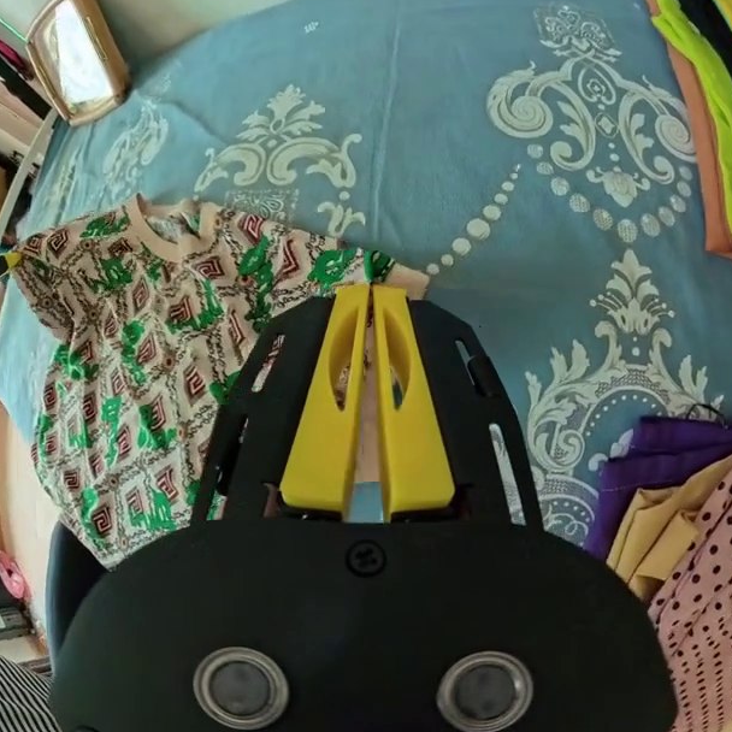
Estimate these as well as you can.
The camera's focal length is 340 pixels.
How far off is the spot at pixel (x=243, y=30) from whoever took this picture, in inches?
16.4 inches
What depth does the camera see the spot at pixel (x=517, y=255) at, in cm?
26.7 centimetres
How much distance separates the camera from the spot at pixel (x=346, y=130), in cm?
33.1 centimetres
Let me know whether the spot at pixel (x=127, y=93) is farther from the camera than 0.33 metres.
Yes
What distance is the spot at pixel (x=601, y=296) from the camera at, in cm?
24.1 centimetres
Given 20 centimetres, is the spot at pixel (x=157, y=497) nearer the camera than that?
No
